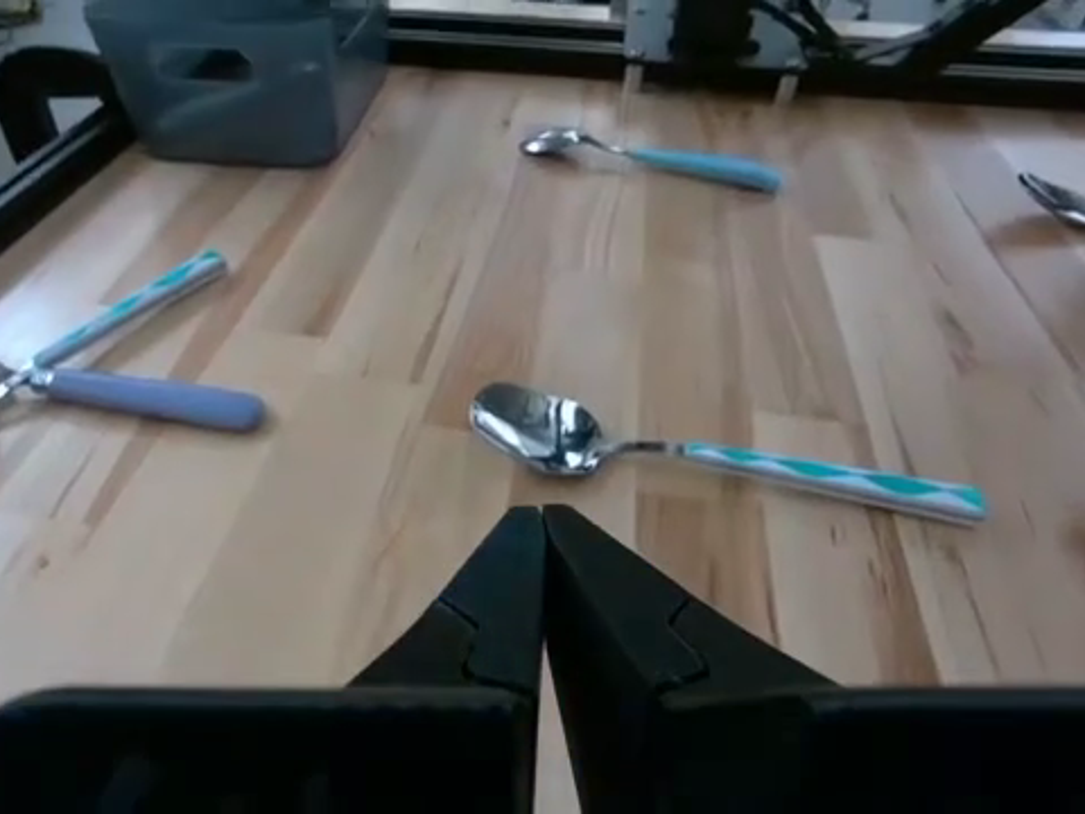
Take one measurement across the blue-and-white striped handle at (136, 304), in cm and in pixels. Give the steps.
Physical size ≈ 9.5 cm
Edges: (33, 360), (222, 259)
Apparent size = √((222 - 33)² + (360 - 259)²) = 214 px
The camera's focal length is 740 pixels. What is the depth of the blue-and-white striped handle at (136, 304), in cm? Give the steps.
Depth = focal length × physical size / apparent size = 740 × 9.5 / 214 = 32.9 cm
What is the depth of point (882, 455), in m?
0.272
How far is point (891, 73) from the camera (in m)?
0.509
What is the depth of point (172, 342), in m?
0.319
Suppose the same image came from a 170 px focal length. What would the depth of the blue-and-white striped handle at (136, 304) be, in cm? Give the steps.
Depth = focal length × physical size / apparent size = 170 × 9.5 / 214 = 7.5 cm
